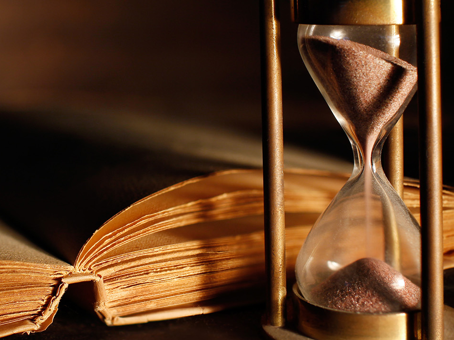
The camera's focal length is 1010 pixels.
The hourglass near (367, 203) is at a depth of 30.3 cm.
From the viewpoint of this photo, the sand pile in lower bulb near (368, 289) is 29.9 cm away.
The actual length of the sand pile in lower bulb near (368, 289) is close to 3.2 cm.
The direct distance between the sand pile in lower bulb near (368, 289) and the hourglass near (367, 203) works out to 2.6 cm.
